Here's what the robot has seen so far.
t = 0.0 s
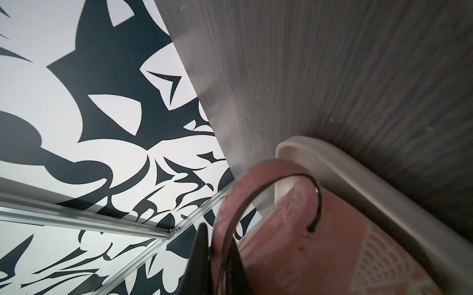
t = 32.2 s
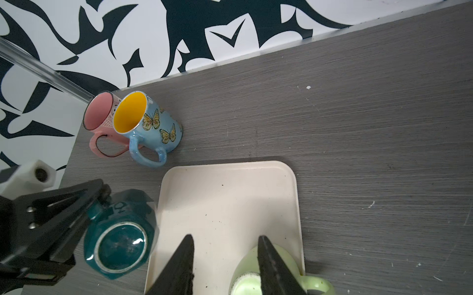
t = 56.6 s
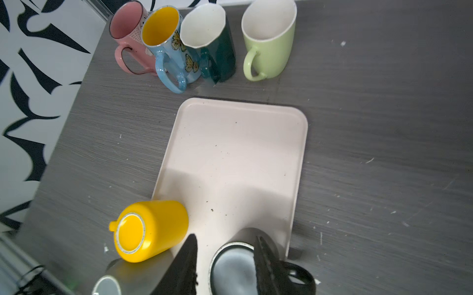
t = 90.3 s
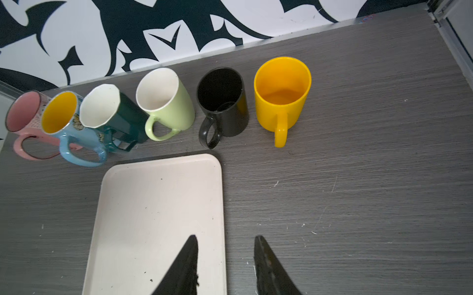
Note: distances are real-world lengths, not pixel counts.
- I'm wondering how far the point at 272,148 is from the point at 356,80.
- 20.7 centimetres
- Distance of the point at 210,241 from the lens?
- 29.0 centimetres
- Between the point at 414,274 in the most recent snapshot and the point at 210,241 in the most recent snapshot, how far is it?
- 29.0 centimetres
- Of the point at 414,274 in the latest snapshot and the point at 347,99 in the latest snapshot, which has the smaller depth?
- The point at 414,274 in the latest snapshot
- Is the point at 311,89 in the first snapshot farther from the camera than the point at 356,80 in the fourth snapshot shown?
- No
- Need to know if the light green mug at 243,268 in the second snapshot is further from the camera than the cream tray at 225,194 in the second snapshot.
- No
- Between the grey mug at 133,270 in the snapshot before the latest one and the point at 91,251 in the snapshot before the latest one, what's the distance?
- 21.5 centimetres
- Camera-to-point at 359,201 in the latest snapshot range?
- 26.2 centimetres
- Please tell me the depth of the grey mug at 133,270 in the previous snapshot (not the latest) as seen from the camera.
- 24.6 centimetres
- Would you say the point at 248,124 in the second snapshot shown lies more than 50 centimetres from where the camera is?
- No
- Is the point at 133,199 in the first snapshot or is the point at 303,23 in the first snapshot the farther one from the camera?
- The point at 133,199 in the first snapshot
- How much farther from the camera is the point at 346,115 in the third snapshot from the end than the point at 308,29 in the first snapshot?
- 22.0 centimetres
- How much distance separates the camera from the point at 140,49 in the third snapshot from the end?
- 45.1 centimetres
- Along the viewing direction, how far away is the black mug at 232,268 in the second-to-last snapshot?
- 19.1 centimetres
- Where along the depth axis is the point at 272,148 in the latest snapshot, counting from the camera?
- 31.7 centimetres
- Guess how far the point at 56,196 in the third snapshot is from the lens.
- 44.9 centimetres
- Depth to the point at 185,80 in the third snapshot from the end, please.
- 45.7 centimetres
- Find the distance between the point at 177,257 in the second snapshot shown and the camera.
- 8.1 centimetres
